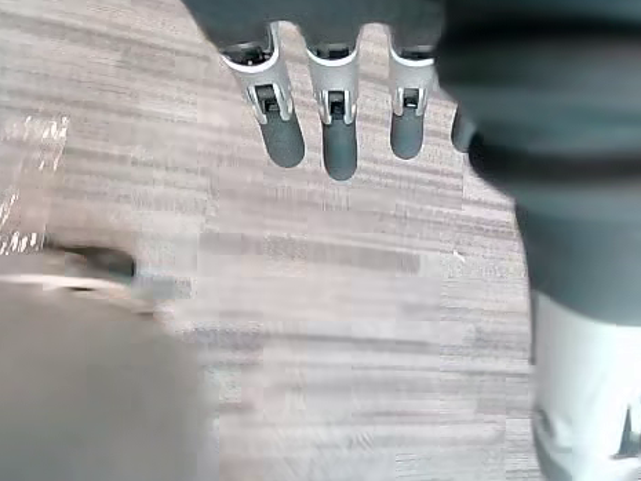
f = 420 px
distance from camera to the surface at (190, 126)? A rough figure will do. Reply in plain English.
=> The depth is 558 mm.
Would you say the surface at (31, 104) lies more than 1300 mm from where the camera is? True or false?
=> false
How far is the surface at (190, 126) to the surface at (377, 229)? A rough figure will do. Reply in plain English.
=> That's roughly 288 mm.
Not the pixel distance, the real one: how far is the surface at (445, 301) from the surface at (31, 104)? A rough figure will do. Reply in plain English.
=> It's about 593 mm.
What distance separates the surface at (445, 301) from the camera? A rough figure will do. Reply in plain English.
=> Around 615 mm.
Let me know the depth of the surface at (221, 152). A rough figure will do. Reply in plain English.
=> It's 563 mm away.
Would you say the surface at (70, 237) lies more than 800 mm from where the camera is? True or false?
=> false
